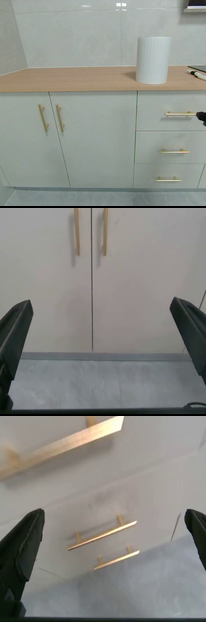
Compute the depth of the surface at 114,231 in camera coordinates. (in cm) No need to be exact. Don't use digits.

Fifty-seven centimetres

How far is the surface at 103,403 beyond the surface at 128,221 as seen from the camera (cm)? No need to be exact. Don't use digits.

Twenty-eight centimetres

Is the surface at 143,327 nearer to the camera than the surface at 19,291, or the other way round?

The surface at 19,291

